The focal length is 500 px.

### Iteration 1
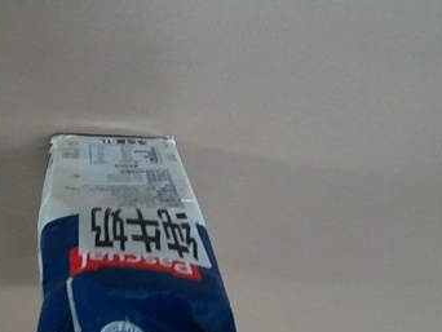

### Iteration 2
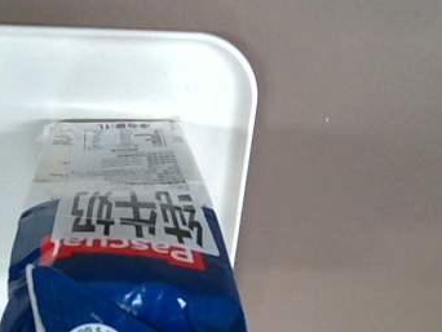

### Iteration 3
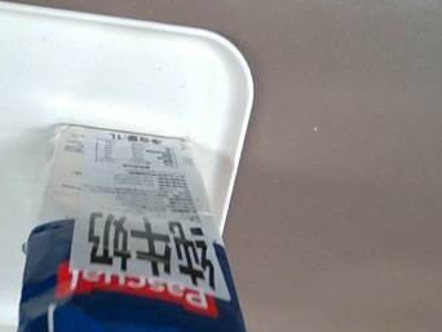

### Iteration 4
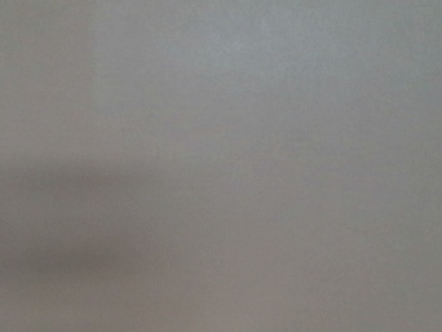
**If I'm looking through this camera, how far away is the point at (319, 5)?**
roughly 23.9 inches

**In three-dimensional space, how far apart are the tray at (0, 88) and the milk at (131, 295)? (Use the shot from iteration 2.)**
roughly 7.5 inches

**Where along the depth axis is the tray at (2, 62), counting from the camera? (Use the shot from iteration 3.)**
roughly 9.7 inches

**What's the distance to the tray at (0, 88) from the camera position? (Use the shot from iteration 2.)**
roughly 10.3 inches

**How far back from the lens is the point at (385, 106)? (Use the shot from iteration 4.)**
roughly 24.9 inches

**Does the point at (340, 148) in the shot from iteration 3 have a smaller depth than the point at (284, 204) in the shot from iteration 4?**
yep

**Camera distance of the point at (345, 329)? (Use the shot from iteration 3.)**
roughly 14.1 inches

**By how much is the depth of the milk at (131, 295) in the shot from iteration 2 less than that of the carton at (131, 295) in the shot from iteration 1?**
1.7 inches

